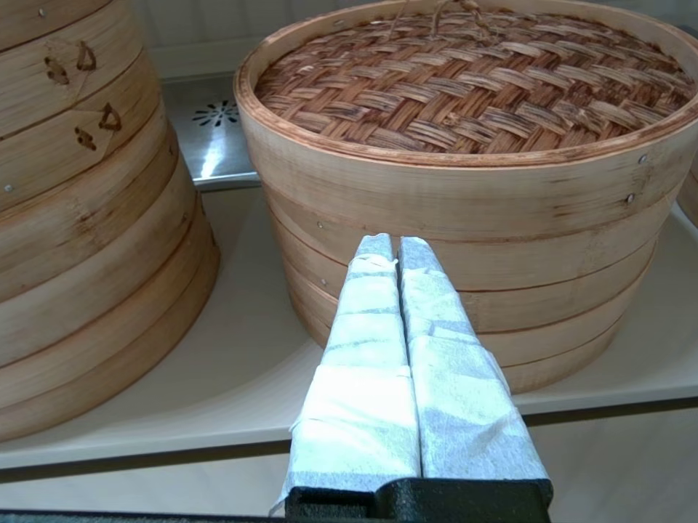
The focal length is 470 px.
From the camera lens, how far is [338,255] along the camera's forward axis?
257mm

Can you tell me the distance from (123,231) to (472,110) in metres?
0.215

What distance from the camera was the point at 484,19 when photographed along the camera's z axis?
0.319m

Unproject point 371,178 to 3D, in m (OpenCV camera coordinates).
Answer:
(0.010, -0.037, 0.211)

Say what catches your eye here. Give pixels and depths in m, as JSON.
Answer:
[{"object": "lid", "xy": [475, 80], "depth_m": 0.247}]

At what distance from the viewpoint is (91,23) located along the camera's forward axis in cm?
25.2

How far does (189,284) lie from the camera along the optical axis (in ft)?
1.188

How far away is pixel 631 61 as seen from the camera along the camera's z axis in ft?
0.853

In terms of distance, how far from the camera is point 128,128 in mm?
284

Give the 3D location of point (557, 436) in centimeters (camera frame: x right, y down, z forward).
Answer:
(14.5, 12.2, 32.4)

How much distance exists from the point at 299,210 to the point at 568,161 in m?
0.134

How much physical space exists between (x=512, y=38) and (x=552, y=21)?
5.5 centimetres

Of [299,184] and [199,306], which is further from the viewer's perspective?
[199,306]

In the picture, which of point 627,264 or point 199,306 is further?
point 199,306

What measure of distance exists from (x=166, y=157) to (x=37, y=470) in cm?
23.4

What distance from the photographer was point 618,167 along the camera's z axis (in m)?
0.197

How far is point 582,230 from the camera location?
0.711 feet
